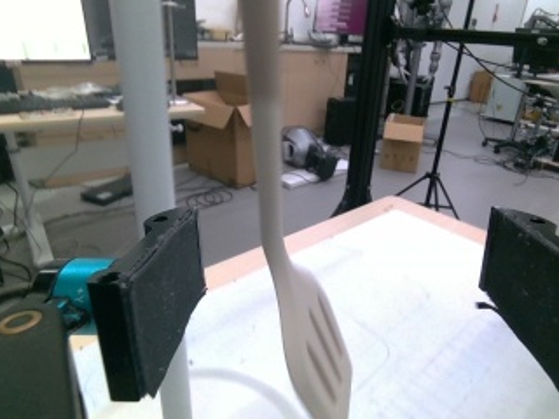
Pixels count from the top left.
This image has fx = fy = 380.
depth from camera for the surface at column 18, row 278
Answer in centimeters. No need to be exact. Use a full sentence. The surface at column 18, row 278 lies at roughly 150 cm from the camera.
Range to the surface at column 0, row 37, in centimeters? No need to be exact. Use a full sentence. In this image, the depth of the surface at column 0, row 37 is roughly 133 cm.
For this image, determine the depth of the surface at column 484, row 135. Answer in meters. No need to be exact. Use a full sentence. The surface at column 484, row 135 sits 3.89 m from the camera.
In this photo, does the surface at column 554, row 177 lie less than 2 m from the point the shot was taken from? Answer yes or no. no
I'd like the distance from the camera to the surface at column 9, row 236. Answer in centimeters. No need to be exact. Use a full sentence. The distance from the camera to the surface at column 9, row 236 is 177 cm.
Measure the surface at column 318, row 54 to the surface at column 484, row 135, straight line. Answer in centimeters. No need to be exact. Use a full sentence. Measured in 3D, the distance from the surface at column 318, row 54 to the surface at column 484, row 135 is 207 cm.
